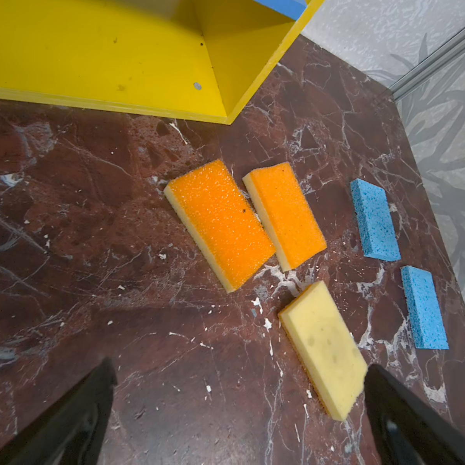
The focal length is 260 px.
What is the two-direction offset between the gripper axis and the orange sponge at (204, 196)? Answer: Left: 3.0 cm, up: 0.2 cm
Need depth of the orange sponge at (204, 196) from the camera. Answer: ~25.6 cm
